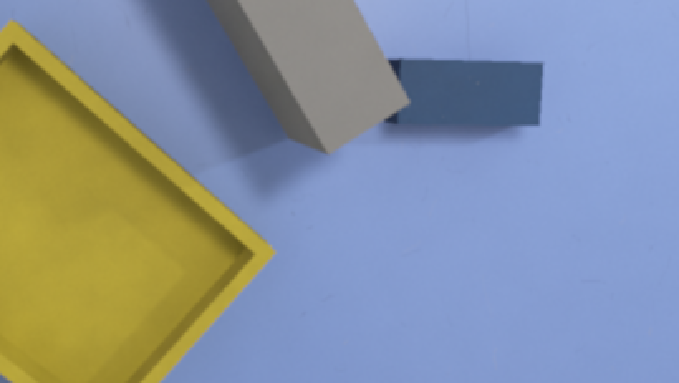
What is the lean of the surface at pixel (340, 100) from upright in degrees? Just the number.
90
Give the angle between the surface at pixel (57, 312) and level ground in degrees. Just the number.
0
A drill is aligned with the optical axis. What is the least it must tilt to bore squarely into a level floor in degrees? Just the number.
17
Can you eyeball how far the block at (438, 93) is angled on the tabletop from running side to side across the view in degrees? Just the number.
2
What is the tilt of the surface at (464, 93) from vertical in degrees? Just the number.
90
